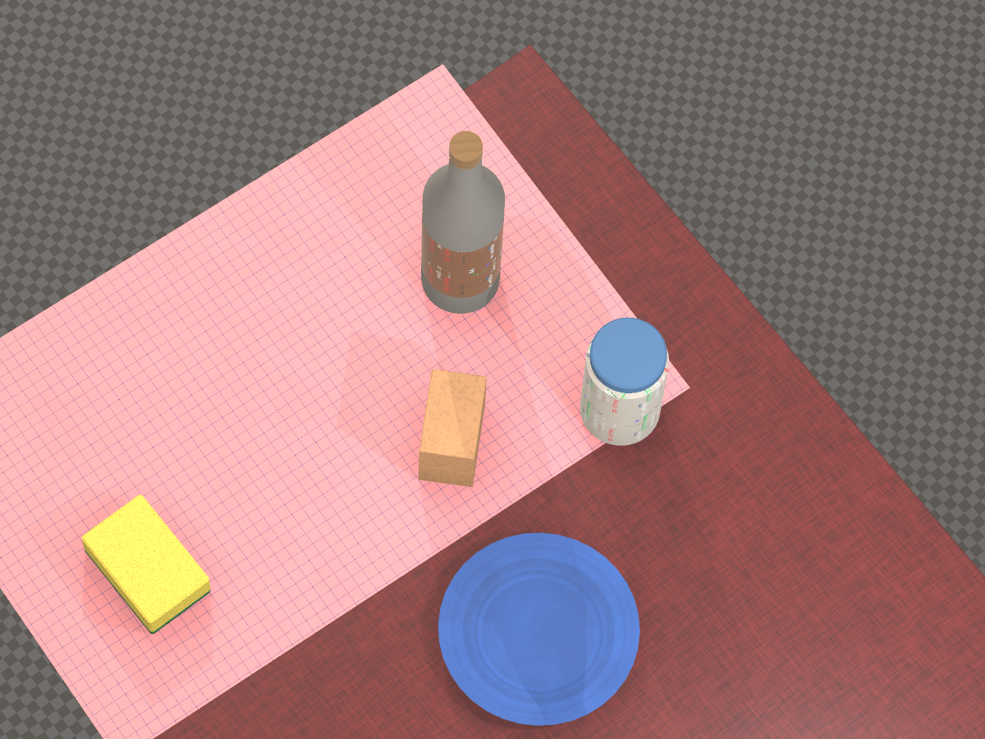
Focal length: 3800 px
The photo places the plate near (538, 629) at a depth of 11.6 ft.
Measured from the camera, the jar near (624, 381) is 11.4 ft away.
The bottle near (462, 229) is at a depth of 11.4 ft.
The box near (451, 428) has a depth from the camera of 11.5 ft.
The range from the camera to the spot at pixel (486, 593) is 11.6 ft.
Measured in 3D, the distance from the spot at pixel (486, 593) to the spot at pixel (315, 332) is 1.0 ft.
The jar near (624, 381) and the bottle near (462, 229) sit about 0.7 ft from each other.
